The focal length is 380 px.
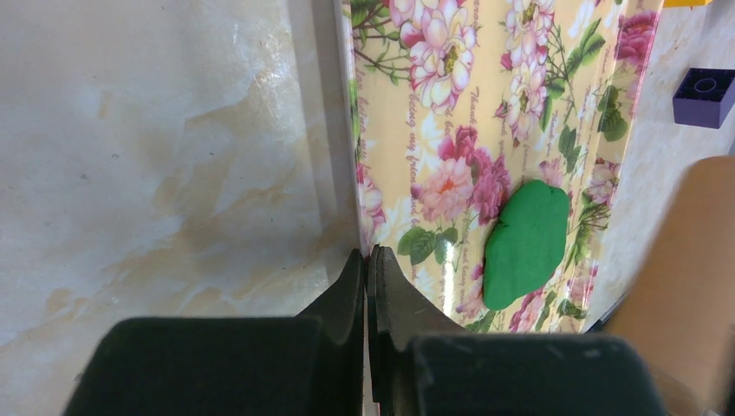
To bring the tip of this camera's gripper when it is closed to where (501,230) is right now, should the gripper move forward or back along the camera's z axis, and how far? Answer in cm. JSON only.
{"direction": "forward", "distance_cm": 4.9}

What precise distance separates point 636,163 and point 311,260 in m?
0.310

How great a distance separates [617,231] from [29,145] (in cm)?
40.2

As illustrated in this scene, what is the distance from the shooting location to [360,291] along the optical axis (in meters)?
0.104

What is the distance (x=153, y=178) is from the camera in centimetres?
10.0

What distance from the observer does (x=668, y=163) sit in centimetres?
37.1

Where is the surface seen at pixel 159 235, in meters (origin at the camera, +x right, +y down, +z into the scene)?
(-0.061, 0.008, 0.106)

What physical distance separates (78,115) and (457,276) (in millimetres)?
166

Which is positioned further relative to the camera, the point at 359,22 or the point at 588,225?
the point at 588,225

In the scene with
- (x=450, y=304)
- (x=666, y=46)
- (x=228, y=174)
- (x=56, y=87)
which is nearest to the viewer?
(x=56, y=87)

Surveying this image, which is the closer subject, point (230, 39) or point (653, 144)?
point (230, 39)

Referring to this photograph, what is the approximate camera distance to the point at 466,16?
0.468ft

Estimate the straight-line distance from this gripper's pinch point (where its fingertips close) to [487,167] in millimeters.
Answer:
75

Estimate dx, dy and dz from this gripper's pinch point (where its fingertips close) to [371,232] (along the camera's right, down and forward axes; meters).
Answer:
(-0.001, -0.009, 0.001)

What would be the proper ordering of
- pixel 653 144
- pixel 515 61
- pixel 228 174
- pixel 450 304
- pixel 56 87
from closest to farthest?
pixel 56 87 < pixel 228 174 < pixel 515 61 < pixel 450 304 < pixel 653 144

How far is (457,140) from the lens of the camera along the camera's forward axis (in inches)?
6.38

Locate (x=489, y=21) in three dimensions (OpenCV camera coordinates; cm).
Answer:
(4.7, -7.6, 15.0)

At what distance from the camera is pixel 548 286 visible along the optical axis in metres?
0.275

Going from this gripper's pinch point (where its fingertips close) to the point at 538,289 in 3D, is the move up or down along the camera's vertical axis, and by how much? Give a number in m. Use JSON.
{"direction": "down", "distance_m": 0.039}

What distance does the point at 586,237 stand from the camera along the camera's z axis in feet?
0.923

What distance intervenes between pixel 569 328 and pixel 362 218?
0.271 meters

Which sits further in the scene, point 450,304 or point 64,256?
point 450,304

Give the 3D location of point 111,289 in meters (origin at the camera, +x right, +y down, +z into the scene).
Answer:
(-0.073, 0.022, 0.103)

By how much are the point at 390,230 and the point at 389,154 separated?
3.2 centimetres

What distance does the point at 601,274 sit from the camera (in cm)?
35.7

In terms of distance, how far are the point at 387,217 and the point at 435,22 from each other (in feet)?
0.245

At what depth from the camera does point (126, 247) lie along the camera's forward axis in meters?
0.102
